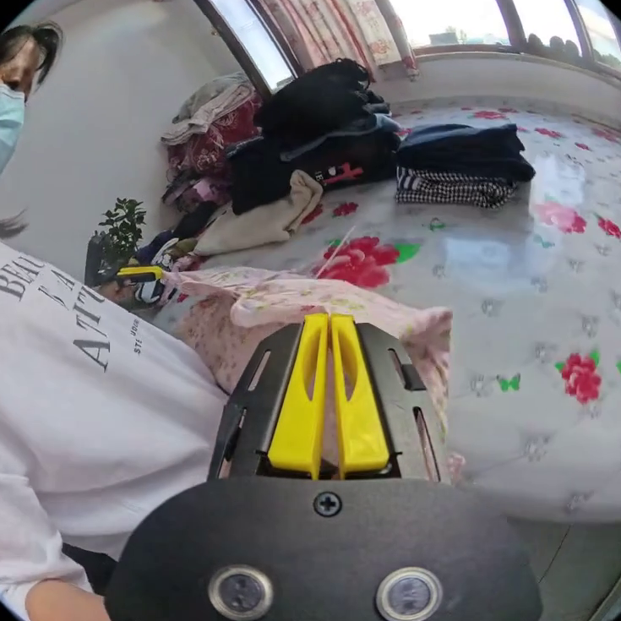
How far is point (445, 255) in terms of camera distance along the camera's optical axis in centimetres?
47.3

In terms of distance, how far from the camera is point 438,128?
22.62 inches

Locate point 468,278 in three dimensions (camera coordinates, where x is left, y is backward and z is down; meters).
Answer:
(-0.317, -0.414, -0.068)

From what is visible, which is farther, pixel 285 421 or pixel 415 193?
pixel 415 193

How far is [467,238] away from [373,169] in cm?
48.0

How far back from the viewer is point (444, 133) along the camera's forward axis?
0.50 m

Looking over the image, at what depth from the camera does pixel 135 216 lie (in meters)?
1.14

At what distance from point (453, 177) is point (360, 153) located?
0.35 metres

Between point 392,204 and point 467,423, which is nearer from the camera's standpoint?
point 467,423

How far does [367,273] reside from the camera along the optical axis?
0.55m

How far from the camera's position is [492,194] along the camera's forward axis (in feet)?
1.53

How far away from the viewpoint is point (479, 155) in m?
0.44

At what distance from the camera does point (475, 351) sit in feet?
1.09

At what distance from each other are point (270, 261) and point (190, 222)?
3.446 feet

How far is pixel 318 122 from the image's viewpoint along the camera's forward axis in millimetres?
652

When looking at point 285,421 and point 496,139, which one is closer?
point 285,421

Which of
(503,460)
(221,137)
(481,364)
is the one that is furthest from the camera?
(221,137)

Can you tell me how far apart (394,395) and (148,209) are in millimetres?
2149

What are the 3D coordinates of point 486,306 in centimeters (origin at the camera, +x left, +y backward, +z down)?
(-32.1, -36.4, -1.1)

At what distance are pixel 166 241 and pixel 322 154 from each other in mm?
811

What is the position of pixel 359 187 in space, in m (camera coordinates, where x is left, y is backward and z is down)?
(-0.183, -0.830, -0.468)

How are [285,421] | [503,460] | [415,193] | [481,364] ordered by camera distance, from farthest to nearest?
[415,193] → [481,364] → [503,460] → [285,421]

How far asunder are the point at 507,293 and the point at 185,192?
1.93 meters
